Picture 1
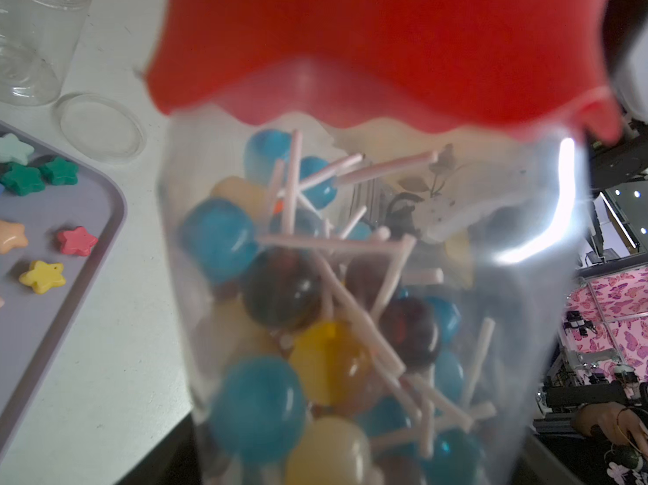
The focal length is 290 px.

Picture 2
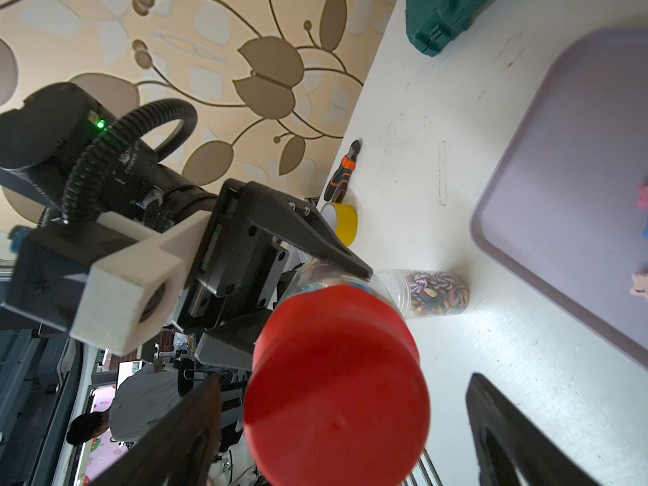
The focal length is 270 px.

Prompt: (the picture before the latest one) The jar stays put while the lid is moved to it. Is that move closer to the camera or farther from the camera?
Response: Closer.

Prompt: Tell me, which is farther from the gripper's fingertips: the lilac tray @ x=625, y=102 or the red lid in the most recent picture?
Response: The lilac tray.

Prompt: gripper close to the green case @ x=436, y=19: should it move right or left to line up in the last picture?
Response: Right.

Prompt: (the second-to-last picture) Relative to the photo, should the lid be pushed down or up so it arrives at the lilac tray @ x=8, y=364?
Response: Down.

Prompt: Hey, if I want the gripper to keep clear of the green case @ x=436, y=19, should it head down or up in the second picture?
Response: Down.

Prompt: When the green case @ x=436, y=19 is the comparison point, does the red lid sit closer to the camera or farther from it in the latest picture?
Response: Closer.

